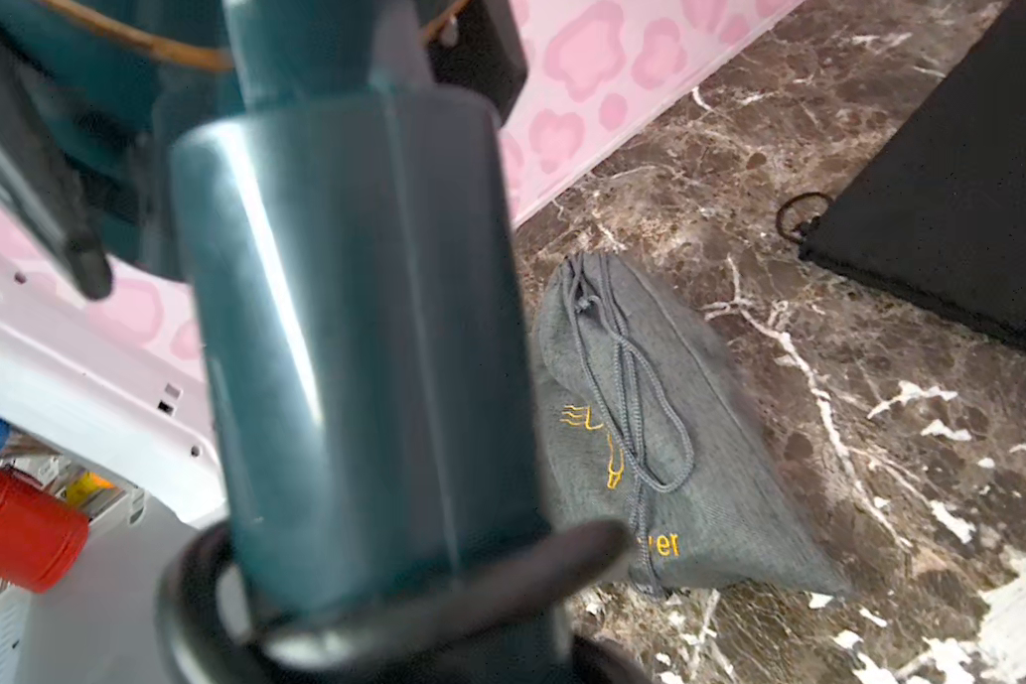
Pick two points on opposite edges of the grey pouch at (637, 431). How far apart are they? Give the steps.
Actual size ≈ 19.4 cm
Opposite edges: (556, 273), (718, 587)
Size in pixels = sqrt((718 - 556)^2 + (587 - 273)^2) = 353 px
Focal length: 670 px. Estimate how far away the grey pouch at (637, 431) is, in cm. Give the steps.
Depth = focal length * actual size / size in pixels = 670 * 19.4 / 353 = 36.8 cm
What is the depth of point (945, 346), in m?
0.38
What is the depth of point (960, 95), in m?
0.45
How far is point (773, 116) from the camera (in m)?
0.56
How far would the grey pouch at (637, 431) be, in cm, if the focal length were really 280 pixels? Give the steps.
Depth = focal length * actual size / size in pixels = 280 * 19.4 / 353 = 15.4 cm
